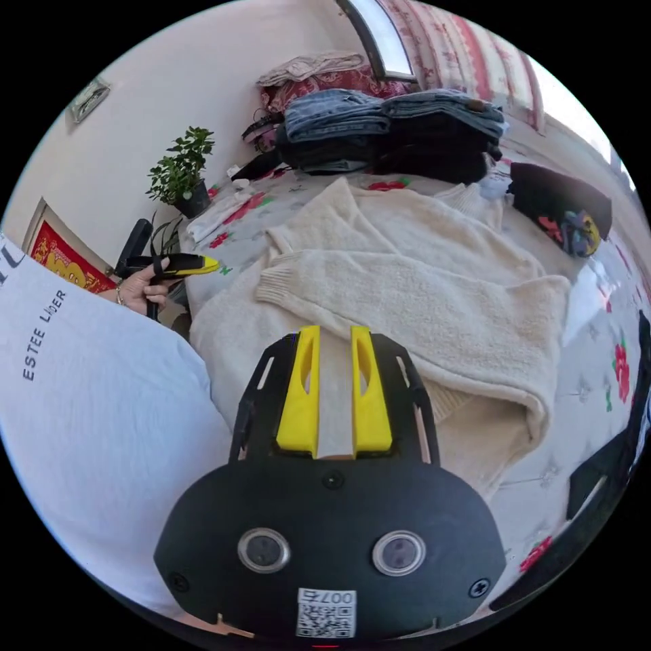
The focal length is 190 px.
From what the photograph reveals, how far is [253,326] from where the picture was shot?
0.926 feet

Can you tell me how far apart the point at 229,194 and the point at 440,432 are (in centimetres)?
114.7

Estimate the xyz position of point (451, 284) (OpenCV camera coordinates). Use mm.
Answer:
(170, -62, 214)

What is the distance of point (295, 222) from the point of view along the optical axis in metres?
0.349

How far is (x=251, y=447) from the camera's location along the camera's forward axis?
0.057m

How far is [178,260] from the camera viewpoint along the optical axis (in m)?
0.261

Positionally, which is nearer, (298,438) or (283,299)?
(298,438)

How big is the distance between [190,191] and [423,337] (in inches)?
40.47

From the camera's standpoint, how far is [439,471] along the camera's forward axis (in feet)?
0.138

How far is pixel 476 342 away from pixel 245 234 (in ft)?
1.843

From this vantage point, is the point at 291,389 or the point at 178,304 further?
the point at 178,304

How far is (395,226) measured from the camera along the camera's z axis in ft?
0.974

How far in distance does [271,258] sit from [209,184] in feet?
4.183

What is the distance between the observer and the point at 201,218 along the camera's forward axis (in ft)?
2.101

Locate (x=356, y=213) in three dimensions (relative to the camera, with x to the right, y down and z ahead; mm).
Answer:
(63, -224, 318)

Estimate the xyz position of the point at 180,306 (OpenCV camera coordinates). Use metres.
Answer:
(-1.082, -0.189, 1.209)

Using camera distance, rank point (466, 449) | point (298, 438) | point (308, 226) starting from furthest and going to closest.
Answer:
point (308, 226), point (466, 449), point (298, 438)

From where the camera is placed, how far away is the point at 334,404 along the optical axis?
0.203 meters

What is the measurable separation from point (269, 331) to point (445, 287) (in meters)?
0.249

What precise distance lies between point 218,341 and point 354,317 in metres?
0.222

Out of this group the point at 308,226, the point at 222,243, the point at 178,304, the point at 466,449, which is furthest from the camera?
the point at 178,304

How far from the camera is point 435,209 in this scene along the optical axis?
0.269 m

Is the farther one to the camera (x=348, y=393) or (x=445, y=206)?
(x=445, y=206)
